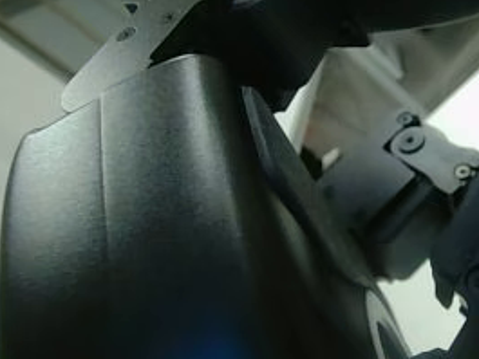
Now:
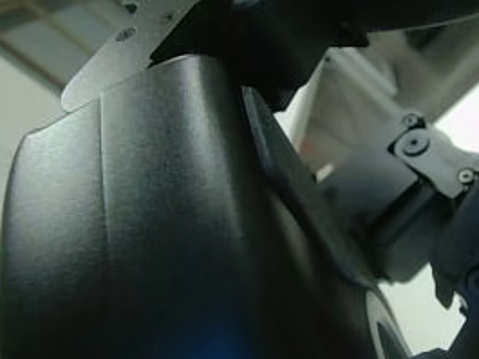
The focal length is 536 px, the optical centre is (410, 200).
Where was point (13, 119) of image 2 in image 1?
[20, 105]
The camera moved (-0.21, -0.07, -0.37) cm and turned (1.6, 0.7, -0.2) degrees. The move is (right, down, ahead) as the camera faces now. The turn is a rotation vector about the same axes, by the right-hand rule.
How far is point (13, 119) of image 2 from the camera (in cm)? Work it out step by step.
Same point in image 1: (20, 105)
Lens distortion: small
With the camera's turn undone = (20, 105) rotated by (-1.6, -0.7, 0.2) degrees = (12, 118)
Shift in x = 12 - 13 = -1 px, too small to triangulate
Estimated depth ≈ 242.8 cm
